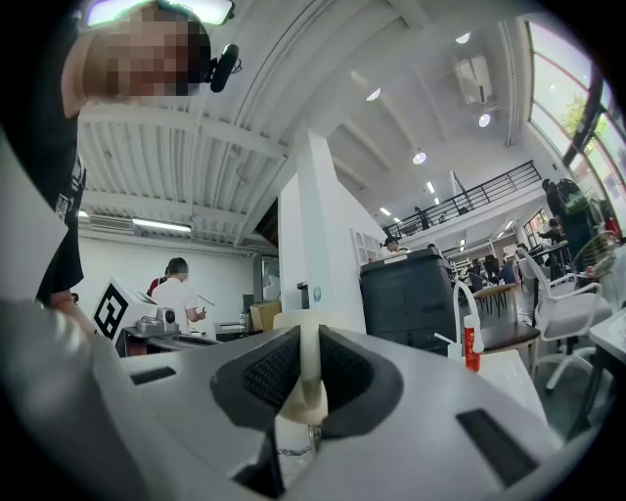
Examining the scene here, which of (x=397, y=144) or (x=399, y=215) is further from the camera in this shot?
(x=399, y=215)

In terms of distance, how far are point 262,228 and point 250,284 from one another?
180.7 cm

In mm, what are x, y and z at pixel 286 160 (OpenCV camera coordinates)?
(-310, -1068, 1541)

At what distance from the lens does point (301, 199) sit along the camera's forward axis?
103.3cm

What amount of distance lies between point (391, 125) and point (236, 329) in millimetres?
6027

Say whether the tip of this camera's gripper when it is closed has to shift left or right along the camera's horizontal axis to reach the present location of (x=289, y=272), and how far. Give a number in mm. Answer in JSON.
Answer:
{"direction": "left", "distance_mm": 272}

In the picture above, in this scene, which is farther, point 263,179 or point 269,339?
point 263,179

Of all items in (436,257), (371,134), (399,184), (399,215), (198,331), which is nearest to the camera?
(436,257)

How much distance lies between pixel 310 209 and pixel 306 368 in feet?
3.00

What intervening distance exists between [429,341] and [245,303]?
155.62 inches

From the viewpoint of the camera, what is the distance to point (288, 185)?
2.14 meters

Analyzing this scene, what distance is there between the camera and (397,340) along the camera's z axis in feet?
2.27

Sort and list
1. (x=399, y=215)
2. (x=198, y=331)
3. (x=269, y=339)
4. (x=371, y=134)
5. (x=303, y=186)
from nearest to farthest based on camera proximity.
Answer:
(x=269, y=339)
(x=303, y=186)
(x=198, y=331)
(x=371, y=134)
(x=399, y=215)

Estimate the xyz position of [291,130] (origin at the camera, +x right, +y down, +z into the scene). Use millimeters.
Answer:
(-238, -1397, 1396)

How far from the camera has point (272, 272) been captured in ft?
8.29

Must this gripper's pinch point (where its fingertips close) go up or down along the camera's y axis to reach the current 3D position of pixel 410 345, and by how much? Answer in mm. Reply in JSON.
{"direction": "down", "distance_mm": 453}

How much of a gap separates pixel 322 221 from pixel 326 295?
41.0cm

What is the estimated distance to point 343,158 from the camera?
4.22 metres

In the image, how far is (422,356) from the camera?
0.05 meters

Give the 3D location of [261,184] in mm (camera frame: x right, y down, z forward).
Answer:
(-759, -1016, 2013)

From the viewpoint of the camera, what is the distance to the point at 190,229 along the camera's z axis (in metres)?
2.40

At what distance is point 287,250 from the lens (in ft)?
5.89

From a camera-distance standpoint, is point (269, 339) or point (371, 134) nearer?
point (269, 339)

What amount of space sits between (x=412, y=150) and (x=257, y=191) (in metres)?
5.29

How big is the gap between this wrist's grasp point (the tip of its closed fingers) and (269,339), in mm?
32

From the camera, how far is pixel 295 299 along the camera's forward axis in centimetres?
163.2

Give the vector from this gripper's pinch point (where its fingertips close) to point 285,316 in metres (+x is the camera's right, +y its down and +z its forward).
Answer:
(-0.016, -0.001, 0.008)
